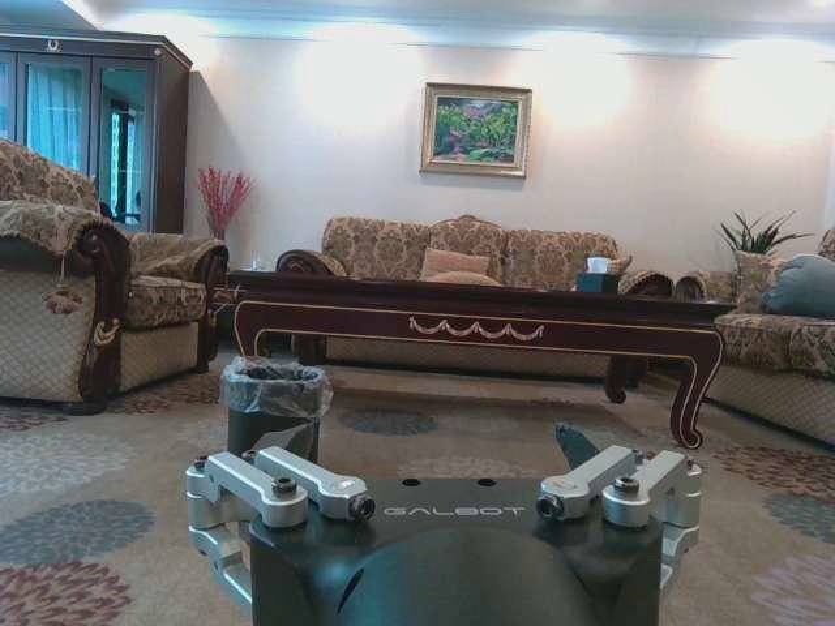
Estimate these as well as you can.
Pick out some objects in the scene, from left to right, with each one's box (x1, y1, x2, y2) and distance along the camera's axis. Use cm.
patterned sofa: [0, 141, 228, 412]; 167.5 cm
dark wooden cabinet: [0, 26, 192, 232]; 359.3 cm
beige cushion: [125, 276, 206, 329]; 192.7 cm
red decorative branch: [198, 167, 253, 240]; 382.7 cm
black trash can: [220, 357, 333, 462]; 113.6 cm
patterned sofa: [277, 215, 673, 377]; 359.8 cm
beige cushion: [322, 218, 429, 280]; 359.6 cm
framed painting: [420, 83, 532, 177]; 383.3 cm
beige cushion: [420, 248, 489, 280]; 351.0 cm
beige cushion: [424, 271, 501, 286]; 300.0 cm
beige cushion: [428, 215, 508, 280]; 360.7 cm
beige cushion: [504, 230, 617, 291]; 352.4 cm
blue tissue box: [577, 273, 620, 293]; 203.6 cm
patterned sofa: [676, 230, 835, 443]; 199.9 cm
beige cushion: [715, 312, 804, 372]; 208.4 cm
green potted plant: [719, 211, 812, 254]; 358.4 cm
beige cushion: [735, 250, 787, 313]; 246.9 cm
blue pillow: [763, 254, 835, 320]; 213.7 cm
beige cushion: [818, 228, 835, 261]; 255.7 cm

